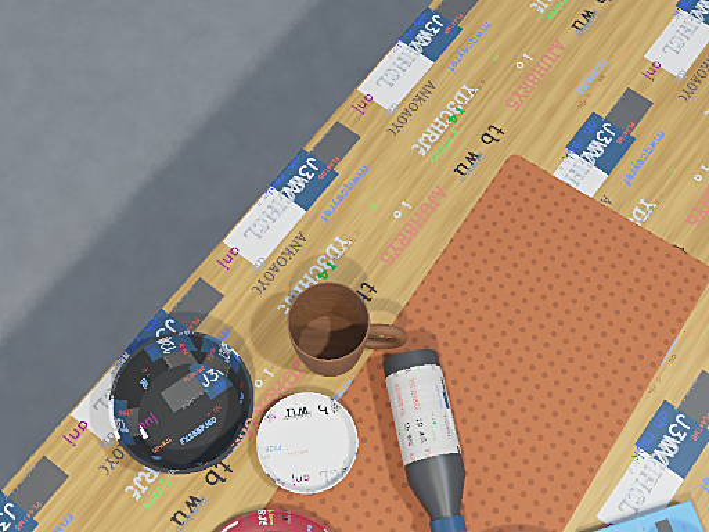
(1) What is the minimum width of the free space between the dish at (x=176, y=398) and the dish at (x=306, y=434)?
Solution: 11 millimeters
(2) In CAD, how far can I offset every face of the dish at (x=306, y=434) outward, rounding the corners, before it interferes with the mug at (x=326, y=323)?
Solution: 18 millimeters
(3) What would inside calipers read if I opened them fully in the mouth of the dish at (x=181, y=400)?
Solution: 117 millimeters
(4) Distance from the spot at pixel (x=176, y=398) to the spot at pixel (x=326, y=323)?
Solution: 151 millimeters
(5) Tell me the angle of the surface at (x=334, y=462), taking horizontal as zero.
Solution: 0 deg
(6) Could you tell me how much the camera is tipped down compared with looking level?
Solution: 69 deg
